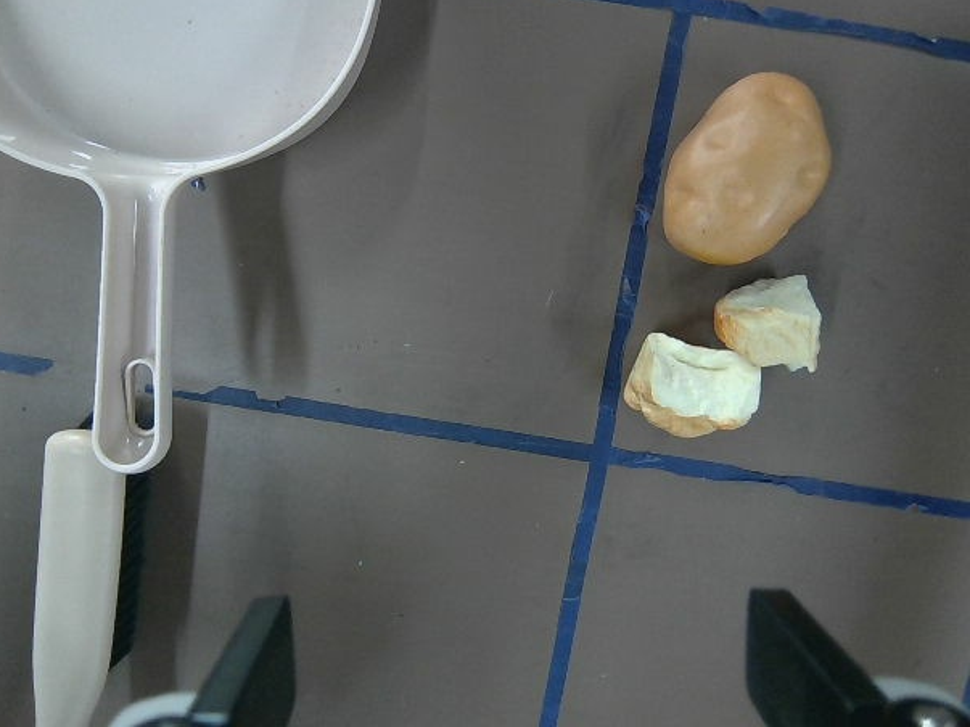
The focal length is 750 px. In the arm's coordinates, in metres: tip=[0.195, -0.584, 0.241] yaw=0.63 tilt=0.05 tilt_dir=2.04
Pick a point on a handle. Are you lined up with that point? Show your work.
Handle: at (139, 227)
Where the gripper would land: (481, 423)
Offset right in the image: about -0.147 m
Offset up in the image: about 0.101 m
Image right, in the arm's axes = (cos(yaw), sin(yaw)) = (cos(0.63), sin(0.63)) = (0.808, 0.589)
Image up, in the arm's axes = (-sin(yaw), cos(yaw)) = (-0.589, 0.808)
Move = offset right * image right + offset up * image up = -0.147 * (0.808, 0.589) + 0.101 * (-0.589, 0.808) = (-0.178, -0.005) m
Target = tip + move = (0.195, -0.584) + (-0.178, -0.005) = (0.017, -0.589) m
Length of the move = sqrt((-0.178)^2 + (-0.005)^2) = 0.178 m
Lined up (within 0.02 m)? 0.178 >= 0.02, so no
